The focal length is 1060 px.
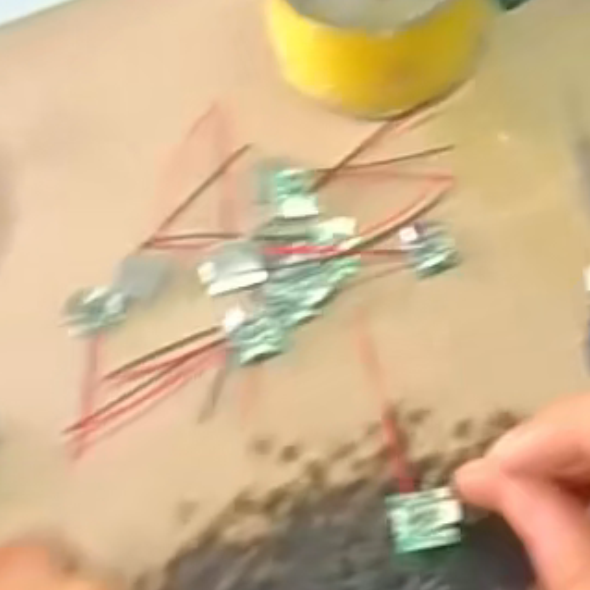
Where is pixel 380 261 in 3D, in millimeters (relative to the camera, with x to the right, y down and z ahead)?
(31, -12, 388)

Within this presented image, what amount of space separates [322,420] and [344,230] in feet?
0.242

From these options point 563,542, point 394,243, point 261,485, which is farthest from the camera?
point 394,243

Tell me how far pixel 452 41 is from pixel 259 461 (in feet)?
0.606

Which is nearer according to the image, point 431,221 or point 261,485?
point 261,485

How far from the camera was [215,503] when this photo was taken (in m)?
0.354

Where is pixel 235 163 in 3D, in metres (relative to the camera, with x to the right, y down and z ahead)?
(-0.023, -0.051, 0.411)

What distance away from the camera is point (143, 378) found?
37.1 cm

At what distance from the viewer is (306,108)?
42.3cm

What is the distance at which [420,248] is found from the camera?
0.390 m

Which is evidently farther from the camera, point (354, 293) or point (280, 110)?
point (280, 110)

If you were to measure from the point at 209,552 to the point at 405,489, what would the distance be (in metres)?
0.065

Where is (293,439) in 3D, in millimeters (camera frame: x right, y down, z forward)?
(0, 47, 361)

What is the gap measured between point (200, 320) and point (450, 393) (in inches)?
3.63

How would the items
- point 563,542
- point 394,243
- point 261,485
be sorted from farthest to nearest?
point 394,243
point 261,485
point 563,542

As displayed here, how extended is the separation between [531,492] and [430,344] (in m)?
0.099

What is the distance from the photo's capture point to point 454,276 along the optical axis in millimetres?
385

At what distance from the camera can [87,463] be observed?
1.162 ft

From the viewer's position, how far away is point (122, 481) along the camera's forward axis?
0.354 metres

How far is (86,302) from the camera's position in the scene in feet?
1.281

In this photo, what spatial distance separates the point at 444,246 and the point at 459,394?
5.6 cm

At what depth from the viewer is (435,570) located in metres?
0.339

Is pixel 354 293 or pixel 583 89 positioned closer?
pixel 354 293
